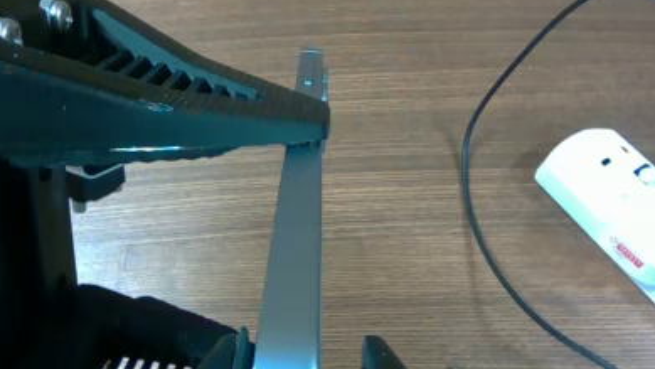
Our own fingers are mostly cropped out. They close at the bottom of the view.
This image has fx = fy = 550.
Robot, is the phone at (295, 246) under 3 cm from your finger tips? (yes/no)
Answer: Yes.
